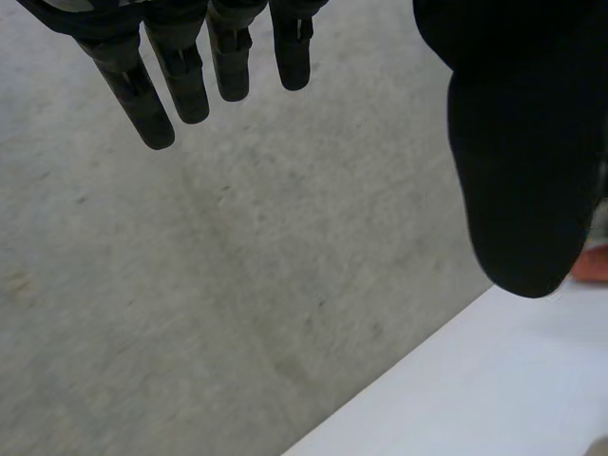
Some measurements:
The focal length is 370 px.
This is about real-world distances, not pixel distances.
1. Measure how far point (x=102, y=336) and point (x=199, y=439) are from each other. Round it.
8 inches
2. Measure how far point (x=191, y=304) and point (x=380, y=271) are from each other. Round it.
14 inches
3. Measure how far point (x=363, y=61) and point (x=175, y=285) are from each other. Round it.
25 inches
4. Looking at this photo, is point (x=102, y=336) or point (x=363, y=61) farther from where the picture was taken?
point (x=363, y=61)
